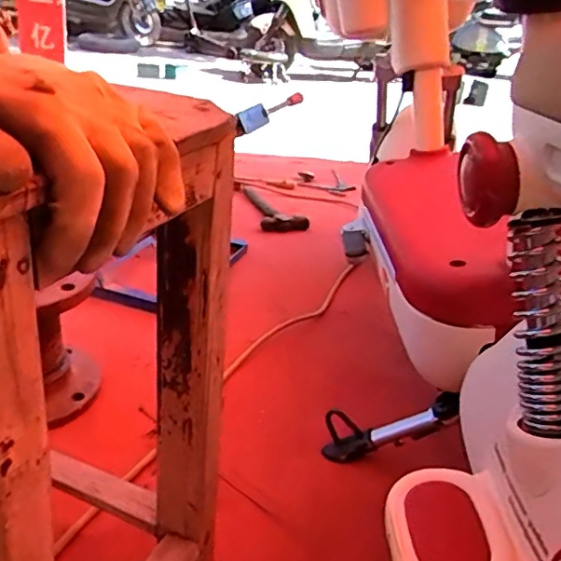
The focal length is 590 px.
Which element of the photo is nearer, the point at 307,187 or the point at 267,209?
the point at 267,209

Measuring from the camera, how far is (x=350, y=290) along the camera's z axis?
1194 millimetres

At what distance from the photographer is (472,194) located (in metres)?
0.422

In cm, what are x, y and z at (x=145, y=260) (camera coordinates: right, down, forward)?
(-30.0, -4.5, 130.7)

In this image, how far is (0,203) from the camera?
0.211 metres

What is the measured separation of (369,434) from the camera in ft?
2.566

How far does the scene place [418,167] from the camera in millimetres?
1025

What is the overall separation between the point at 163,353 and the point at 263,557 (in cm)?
32.4

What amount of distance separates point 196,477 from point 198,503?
29 millimetres

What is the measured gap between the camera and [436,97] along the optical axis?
41.97 inches

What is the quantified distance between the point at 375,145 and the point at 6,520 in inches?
45.43

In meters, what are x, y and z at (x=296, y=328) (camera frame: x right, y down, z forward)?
(0.032, 0.094, 1.153)

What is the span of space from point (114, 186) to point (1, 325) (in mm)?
73

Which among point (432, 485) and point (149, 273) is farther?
point (149, 273)

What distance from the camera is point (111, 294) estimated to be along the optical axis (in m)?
1.098

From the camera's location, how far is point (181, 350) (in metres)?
0.455

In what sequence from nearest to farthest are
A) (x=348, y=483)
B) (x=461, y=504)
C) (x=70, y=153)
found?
(x=70, y=153)
(x=461, y=504)
(x=348, y=483)

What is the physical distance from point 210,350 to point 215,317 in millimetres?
27

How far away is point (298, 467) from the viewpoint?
79.8cm

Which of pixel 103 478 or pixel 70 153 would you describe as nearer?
pixel 70 153

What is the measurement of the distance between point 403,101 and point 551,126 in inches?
31.15

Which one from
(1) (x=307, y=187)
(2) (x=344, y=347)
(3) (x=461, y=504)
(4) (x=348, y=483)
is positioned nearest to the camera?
(3) (x=461, y=504)

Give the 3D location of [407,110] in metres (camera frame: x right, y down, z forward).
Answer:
(0.244, -0.326, 1.125)
